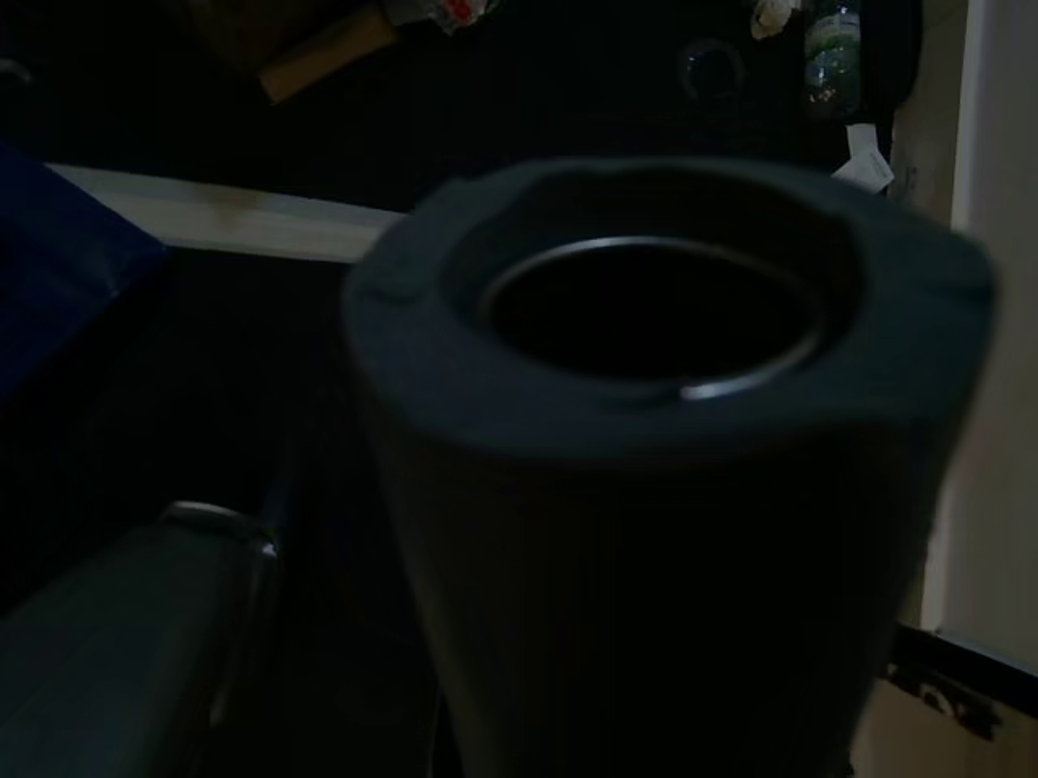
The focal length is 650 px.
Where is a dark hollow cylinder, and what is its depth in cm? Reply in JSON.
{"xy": [664, 420], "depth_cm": 5.6}
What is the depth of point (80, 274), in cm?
46.7
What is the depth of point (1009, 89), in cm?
51.6
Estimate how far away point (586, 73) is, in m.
0.537
